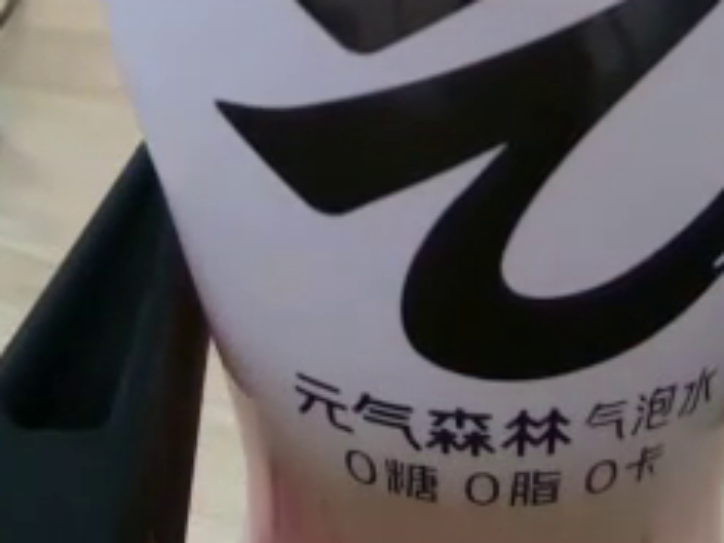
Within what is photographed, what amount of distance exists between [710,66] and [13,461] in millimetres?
58

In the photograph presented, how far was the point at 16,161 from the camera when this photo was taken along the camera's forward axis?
424 millimetres

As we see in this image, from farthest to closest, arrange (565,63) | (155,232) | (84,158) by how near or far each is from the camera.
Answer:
(84,158) > (155,232) > (565,63)

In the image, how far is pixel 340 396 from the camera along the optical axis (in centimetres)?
8.7

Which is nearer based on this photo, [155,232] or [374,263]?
[374,263]

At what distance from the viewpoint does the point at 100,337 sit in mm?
92

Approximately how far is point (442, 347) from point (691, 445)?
3.0cm

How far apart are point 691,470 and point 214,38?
0.06 metres

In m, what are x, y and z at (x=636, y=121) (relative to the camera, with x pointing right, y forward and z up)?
(0.019, 0.068, 0.010)

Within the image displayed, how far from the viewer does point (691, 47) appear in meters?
0.07

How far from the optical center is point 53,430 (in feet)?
0.28

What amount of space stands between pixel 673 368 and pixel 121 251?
0.171 ft

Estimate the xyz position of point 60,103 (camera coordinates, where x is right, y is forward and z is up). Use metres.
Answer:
(-0.138, 0.460, 0.077)

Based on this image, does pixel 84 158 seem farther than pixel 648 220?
Yes

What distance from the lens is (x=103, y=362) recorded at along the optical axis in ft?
0.30

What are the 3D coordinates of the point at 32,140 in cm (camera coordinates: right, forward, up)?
(-14.2, 43.6, 5.7)

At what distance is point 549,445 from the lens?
8.6cm

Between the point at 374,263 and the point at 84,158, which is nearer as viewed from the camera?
the point at 374,263

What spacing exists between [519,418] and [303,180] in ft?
0.09

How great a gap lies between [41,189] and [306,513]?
334mm

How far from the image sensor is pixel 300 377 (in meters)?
0.09

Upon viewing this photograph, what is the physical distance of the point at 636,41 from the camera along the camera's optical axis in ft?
0.21

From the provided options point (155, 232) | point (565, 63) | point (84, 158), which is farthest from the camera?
point (84, 158)
